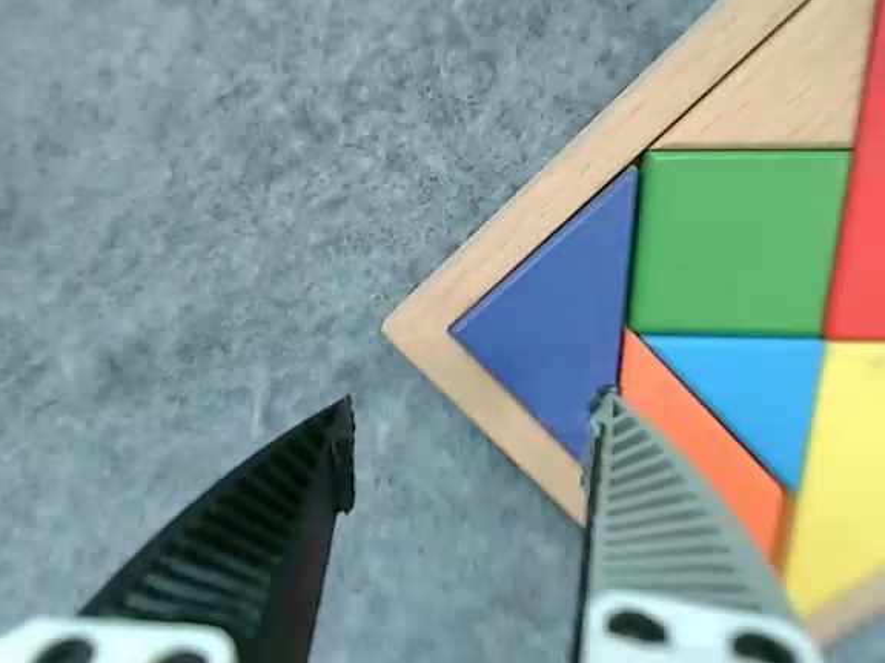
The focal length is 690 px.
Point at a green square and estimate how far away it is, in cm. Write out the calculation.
Pixel: (739, 244)
Opposite edges: (637, 238), (835, 244)
Apparent span = √((835 - 637)² + (244 - 238)²) = 198 px
True span ≈ 3.5 cm
Depth = focal length · true span / apparent span = 690 · 3.5 / 198 = 12.2 cm
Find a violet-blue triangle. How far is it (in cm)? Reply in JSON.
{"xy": [563, 321], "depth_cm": 13.9}
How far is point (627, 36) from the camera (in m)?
0.131
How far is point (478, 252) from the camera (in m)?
0.138
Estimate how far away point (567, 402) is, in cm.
14.4
